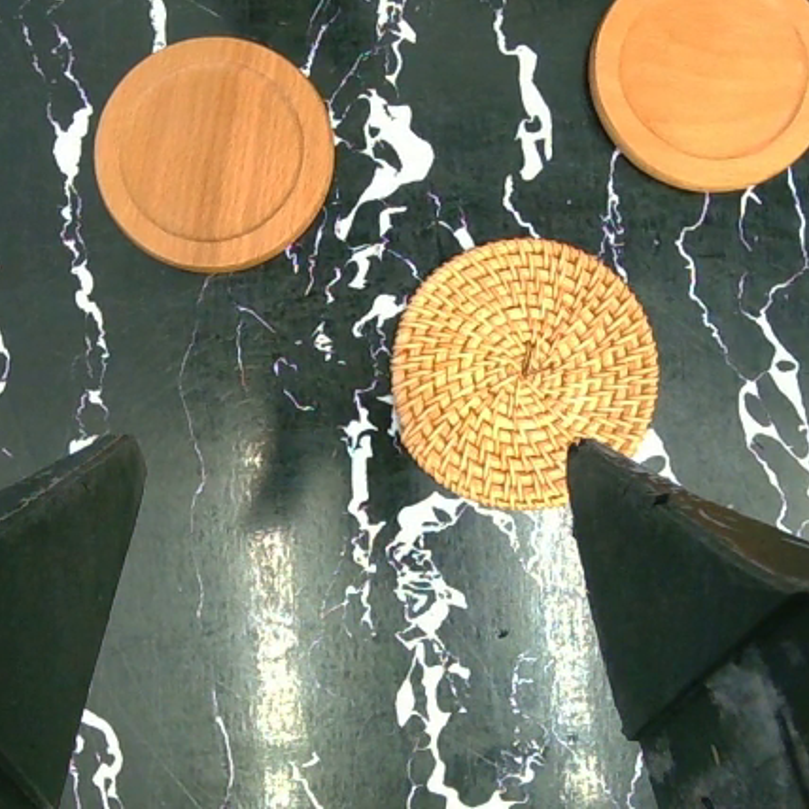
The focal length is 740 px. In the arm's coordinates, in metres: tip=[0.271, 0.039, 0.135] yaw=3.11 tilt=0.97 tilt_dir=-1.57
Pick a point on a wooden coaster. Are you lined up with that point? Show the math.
Wooden coaster: pixel (709, 57)
Going straight down, the gripper lands at: (362, 448)
Offset right in the picture ≈ 0.127 m
Offset up in the picture ≈ 0.148 m
Picture right, in the arm's axes = (cos(yaw), sin(yaw)) = (cos(3.11), sin(3.11)) = (-1.000, 0.032)
Picture up, in the arm's axes = (-sin(yaw), cos(yaw)) = (-0.032, -1.000)
Move = offset right × picture right + offset up × picture up = 0.127 × (-1.000, 0.032) + 0.148 × (-0.032, -1.000) = (-0.132, -0.144) m
New position = tip + move = (0.271, 0.039) + (-0.132, -0.144) = (0.139, -0.105) m
Length of the move = √((-0.132)² + (-0.144)²) = 0.195 m
Lined up (within 0.02 m)? 0.195 ≥ 0.02, so no
